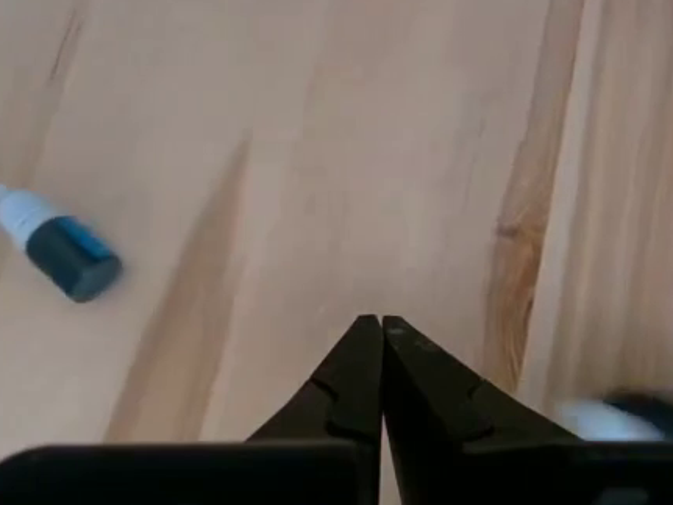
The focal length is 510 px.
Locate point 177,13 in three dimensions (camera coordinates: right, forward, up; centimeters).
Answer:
(-5.8, 18.6, 8.8)

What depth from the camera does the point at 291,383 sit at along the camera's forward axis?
6.39 inches

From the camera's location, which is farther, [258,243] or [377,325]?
[258,243]

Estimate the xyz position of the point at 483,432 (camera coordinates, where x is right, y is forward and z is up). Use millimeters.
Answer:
(17, 60, -21)

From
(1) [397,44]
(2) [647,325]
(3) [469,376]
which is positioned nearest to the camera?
(3) [469,376]

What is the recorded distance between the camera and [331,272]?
0.548ft

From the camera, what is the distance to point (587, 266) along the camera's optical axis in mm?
162

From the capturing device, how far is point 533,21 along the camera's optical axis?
177 millimetres

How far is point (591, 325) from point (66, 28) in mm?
212

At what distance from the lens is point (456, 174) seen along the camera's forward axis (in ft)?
0.557

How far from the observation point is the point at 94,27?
0.615 feet

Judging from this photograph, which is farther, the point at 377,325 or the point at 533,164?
the point at 533,164

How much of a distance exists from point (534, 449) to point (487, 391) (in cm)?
3.0

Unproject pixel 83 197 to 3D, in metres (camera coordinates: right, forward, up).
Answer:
(-0.088, 0.177, 0.019)

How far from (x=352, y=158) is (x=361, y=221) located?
0.072ft

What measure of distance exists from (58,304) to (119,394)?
37 millimetres

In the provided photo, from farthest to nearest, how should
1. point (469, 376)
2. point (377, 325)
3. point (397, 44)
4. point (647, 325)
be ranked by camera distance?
point (397, 44), point (647, 325), point (377, 325), point (469, 376)

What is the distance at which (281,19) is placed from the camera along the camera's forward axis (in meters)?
0.183

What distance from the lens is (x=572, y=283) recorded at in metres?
0.162

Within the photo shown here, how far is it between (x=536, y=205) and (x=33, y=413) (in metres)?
0.178

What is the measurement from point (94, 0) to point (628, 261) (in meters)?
0.210

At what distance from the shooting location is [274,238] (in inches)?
6.70

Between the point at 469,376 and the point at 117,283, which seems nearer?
the point at 469,376
